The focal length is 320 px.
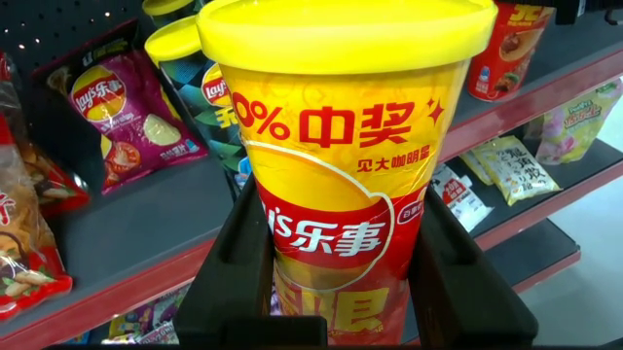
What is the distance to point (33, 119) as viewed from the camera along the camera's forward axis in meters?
0.525

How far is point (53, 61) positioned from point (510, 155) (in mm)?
994

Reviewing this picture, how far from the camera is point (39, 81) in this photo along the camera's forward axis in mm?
485

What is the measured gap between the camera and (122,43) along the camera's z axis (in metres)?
0.456

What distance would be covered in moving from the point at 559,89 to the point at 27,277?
711 mm

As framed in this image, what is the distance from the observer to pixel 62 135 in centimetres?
54.9

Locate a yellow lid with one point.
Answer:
[346,37]

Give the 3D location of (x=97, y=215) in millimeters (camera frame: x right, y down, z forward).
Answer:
(-309, 48, 465)

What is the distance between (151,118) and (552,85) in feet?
1.822

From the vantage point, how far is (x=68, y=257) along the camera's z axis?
0.422 metres

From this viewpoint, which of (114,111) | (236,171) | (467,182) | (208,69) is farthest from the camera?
(467,182)

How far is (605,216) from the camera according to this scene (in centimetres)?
122.6

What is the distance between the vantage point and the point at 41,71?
47.4 cm

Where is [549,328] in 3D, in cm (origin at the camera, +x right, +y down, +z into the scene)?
(78.6, 47.6, 104.0)

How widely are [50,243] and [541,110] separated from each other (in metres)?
0.680

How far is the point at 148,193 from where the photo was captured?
468 millimetres

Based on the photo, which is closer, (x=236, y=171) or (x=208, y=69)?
(x=208, y=69)

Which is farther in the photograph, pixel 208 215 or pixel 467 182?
pixel 467 182
